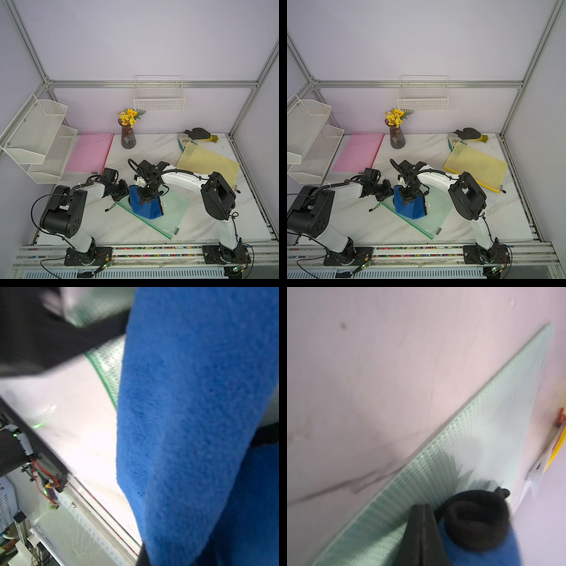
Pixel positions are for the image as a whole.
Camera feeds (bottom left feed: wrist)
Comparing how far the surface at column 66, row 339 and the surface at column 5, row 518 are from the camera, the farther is the surface at column 5, row 518.
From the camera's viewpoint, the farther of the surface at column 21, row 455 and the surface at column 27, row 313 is the surface at column 21, row 455.
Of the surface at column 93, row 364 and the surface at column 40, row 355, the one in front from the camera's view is the surface at column 40, row 355.
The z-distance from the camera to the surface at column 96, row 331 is 3.4 inches.
